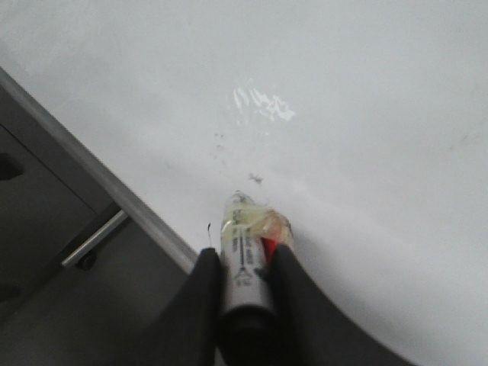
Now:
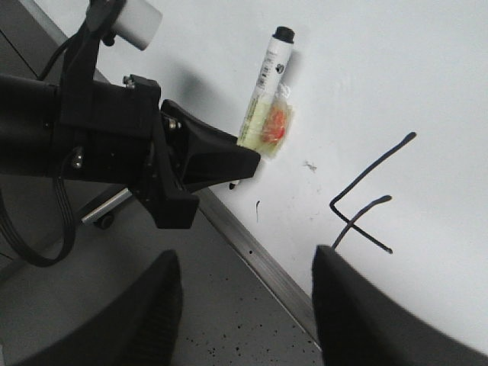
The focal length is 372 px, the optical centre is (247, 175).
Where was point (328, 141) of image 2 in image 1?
[270, 150]
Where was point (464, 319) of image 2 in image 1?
[433, 327]
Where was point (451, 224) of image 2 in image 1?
[403, 224]
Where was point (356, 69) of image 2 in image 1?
[286, 71]
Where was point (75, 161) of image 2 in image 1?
moved
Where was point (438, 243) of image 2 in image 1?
[393, 246]
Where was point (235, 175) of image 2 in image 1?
moved
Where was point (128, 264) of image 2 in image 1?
[115, 303]
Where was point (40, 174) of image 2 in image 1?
moved
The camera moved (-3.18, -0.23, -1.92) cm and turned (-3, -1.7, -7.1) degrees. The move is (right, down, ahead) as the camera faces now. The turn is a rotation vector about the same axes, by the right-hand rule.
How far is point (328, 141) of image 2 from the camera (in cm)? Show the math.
In image 1: (270, 150)
Lens distortion: small
Without the rotation = (270, 150) rotated by (3, 1.7, 7.1) degrees = (285, 134)
Disparity in x = 285 - 328 = -43 px
Pixels from centre = 285 - 247 = 38 px
Depth = (focal length · move right - pixels from centre · move ahead) / disparity = (372 · (-3.18) - 38 · (-1.92)) / (-43) = (-1182.96 - (-72.96)) / (-43) = -1110 / (-43) = 25.8 cm
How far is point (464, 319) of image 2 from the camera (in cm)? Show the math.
In image 1: (433, 327)
Lens distortion: small
Without the rotation = (433, 327) rotated by (3, 1.7, 7.1) degrees = (424, 329)
Disparity in x = 424 - 464 = -40 px
Pixels from centre = 424 - 247 = 177 px
Depth = (focal length · move right - pixels from centre · move ahead) / disparity = (372 · (-3.18) - 177 · (-1.92)) / (-40) = (-1182.96 - (-339.84)) / (-40) = -843.12 / (-40) = 21.1 cm
